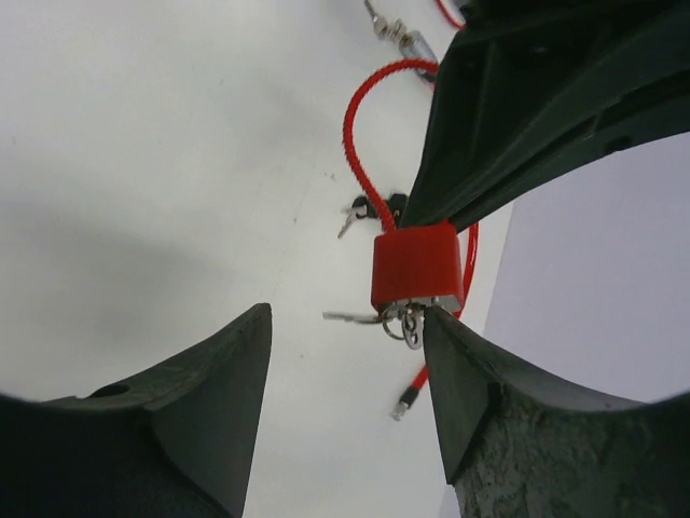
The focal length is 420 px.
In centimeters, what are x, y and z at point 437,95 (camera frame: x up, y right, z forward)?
(7.2, 3.8, 17.9)

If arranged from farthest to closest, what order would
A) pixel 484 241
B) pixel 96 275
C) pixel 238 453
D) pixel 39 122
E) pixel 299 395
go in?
1. pixel 484 241
2. pixel 299 395
3. pixel 96 275
4. pixel 39 122
5. pixel 238 453

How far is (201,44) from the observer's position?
0.294m

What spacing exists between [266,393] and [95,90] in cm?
26.4

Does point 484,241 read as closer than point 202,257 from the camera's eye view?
No

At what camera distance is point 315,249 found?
1.308 feet

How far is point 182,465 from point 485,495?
5.8 cm

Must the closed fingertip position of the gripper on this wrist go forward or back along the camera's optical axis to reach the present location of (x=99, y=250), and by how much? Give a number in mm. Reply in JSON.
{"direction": "forward", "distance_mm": 113}

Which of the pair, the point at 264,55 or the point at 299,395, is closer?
the point at 264,55

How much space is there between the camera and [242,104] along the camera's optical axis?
0.323 meters

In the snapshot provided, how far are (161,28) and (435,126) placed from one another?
20.9 cm

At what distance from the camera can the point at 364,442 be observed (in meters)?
0.494

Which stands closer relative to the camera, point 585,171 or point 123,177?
point 123,177

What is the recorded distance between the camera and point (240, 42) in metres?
0.316

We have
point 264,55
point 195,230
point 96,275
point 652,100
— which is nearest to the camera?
point 652,100

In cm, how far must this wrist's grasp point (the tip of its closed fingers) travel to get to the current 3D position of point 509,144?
8.5

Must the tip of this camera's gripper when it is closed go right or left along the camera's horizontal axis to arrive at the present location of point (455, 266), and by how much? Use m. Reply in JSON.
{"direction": "right", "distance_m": 0.040}

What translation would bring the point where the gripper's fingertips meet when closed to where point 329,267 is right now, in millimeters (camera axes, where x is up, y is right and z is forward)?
(15, -18, 266)

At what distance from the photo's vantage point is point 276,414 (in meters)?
0.387

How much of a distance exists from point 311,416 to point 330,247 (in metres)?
0.169

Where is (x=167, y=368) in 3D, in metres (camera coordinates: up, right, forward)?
(-0.022, -0.039, 0.089)

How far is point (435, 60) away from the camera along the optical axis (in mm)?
465

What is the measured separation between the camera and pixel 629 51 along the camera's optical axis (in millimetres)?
125

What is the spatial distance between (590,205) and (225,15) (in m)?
0.596

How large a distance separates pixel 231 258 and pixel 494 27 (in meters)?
0.243

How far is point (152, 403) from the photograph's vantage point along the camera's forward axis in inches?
2.57

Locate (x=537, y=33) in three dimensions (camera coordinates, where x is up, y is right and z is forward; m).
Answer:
(0.081, 0.067, 0.148)
